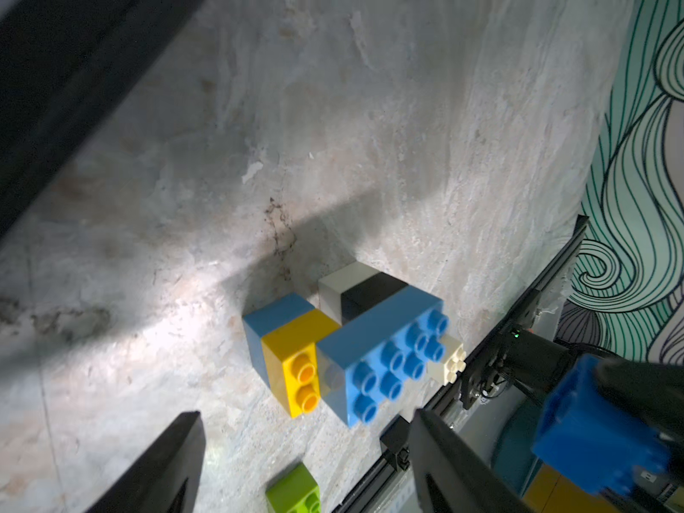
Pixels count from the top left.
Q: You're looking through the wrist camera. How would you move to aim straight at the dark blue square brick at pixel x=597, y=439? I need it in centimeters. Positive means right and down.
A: [+10.4, +1.0]
